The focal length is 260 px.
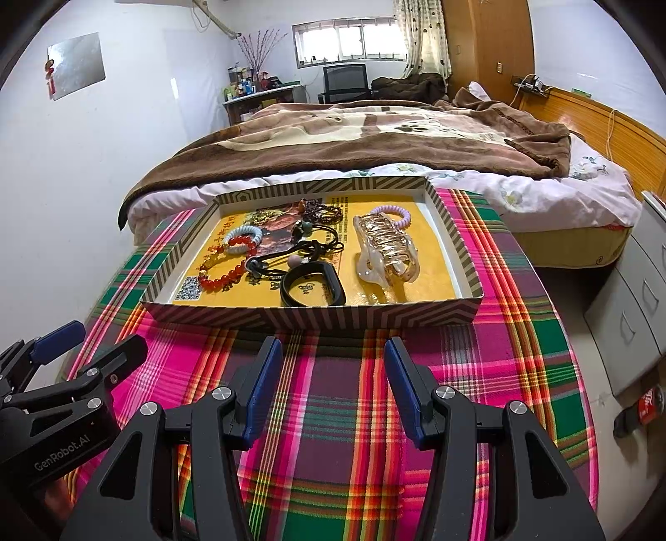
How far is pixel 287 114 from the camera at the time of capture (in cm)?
105.1

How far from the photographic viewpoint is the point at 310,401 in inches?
6.66

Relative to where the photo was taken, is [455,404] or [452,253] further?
[452,253]

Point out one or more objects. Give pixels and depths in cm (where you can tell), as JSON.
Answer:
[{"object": "plaid tablecloth", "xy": [333, 416], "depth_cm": 15.9}, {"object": "lilac coil hair tie", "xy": [396, 210]}, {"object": "black band", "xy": [311, 287]}, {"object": "bed", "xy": [354, 137], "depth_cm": 79.1}, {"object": "shallow striped box lid", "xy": [309, 318], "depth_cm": 19.8}]

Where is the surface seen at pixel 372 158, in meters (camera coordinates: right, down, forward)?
(0.107, -0.314, 0.605)

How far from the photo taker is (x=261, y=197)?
37.4cm

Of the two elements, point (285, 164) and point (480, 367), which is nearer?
point (480, 367)

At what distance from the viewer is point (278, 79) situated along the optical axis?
1.997 meters

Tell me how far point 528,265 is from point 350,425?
0.255 meters

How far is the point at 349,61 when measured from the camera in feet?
6.230

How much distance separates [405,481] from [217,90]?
108.96 inches

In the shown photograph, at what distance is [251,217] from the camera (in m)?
0.363

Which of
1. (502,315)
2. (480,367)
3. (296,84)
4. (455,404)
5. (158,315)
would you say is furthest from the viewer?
(296,84)

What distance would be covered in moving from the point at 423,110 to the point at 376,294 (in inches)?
65.77

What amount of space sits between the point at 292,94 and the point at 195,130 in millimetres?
964

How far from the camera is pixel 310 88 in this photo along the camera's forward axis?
2.111 metres

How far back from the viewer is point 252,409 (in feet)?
0.234

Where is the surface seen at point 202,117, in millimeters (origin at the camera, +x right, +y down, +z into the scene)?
(-1103, -1393, 1667)
